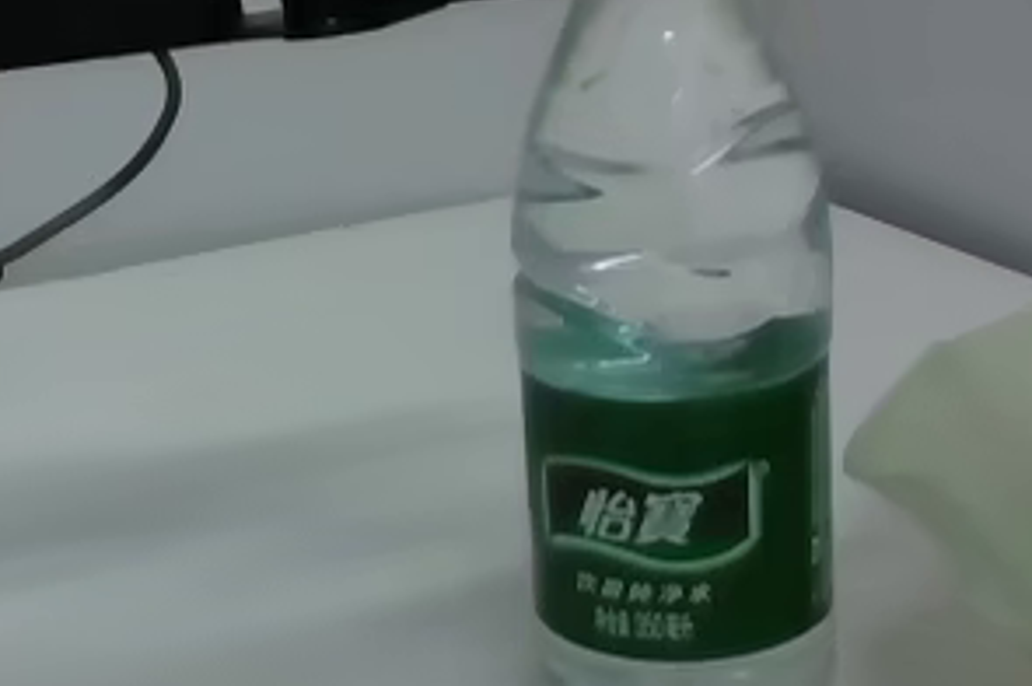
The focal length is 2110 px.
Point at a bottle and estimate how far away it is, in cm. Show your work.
Pixel: (673, 225)
Opposite edges: (522, 370), (823, 370)
Span in the image = 823 - 522 = 301 px
Real span ≈ 5.5 cm
Depth = focal length × real span / span in the image = 2110 × 5.5 / 301 = 38.6 cm
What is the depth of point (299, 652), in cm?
48.3
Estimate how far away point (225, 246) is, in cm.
81.4
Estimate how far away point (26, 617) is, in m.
0.51
